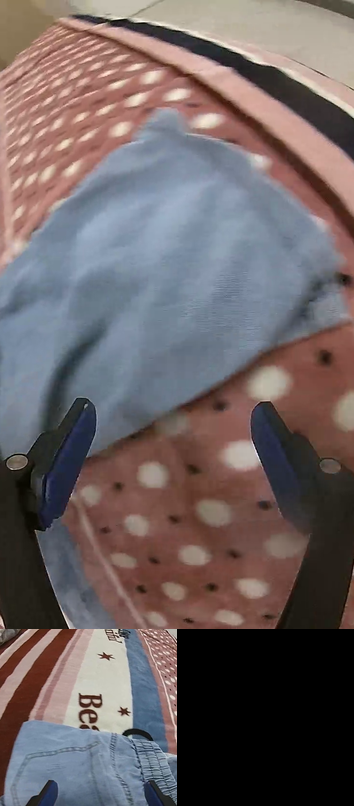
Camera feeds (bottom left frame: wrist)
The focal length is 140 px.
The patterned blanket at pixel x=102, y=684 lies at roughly 33.6 cm from the camera.
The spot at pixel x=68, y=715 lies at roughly 27.7 cm from the camera.
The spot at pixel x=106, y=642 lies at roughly 48.3 cm from the camera.
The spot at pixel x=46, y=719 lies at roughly 27.0 cm from the camera.
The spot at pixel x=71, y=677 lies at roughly 34.6 cm from the camera.
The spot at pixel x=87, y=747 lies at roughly 19.8 cm from the camera.
